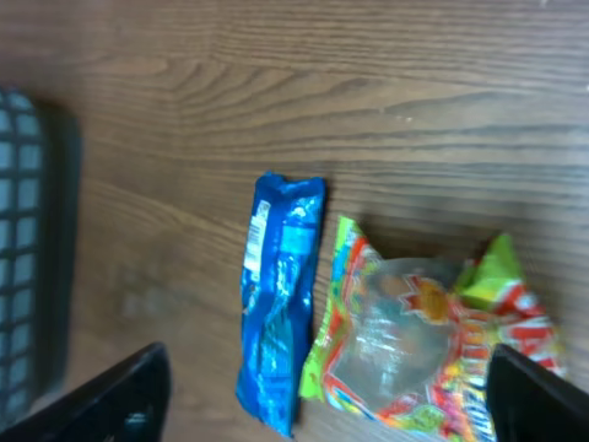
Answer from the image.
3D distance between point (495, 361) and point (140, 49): 38.0 cm.
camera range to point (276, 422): 28.6 cm.
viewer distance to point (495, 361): 8.6 cm.
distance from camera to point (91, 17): 39.7 cm.
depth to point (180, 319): 36.4 cm.
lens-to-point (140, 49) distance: 36.4 cm.
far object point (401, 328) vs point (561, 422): Point (401, 328).
